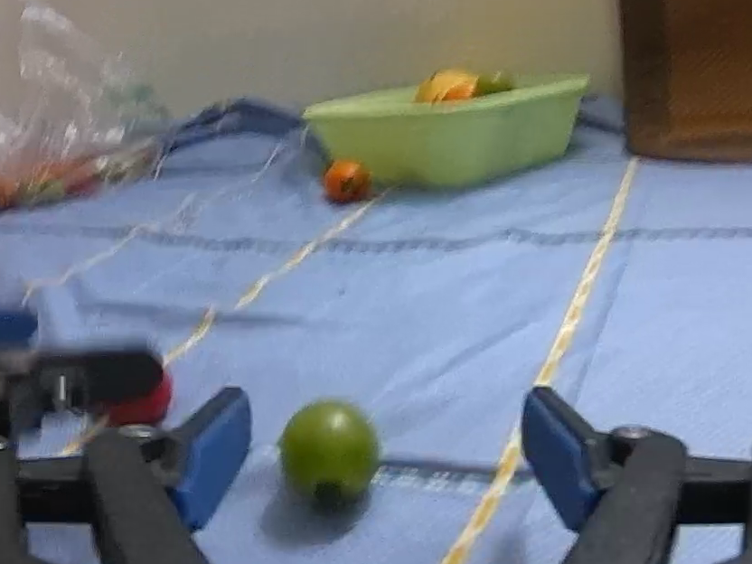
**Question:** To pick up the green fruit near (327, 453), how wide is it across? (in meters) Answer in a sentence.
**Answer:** A gripper closing on the green fruit near (327, 453) needs an opening of about 0.028 m.

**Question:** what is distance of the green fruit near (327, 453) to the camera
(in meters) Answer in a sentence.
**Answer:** The distance from the camera to the green fruit near (327, 453) is 0.168 m.

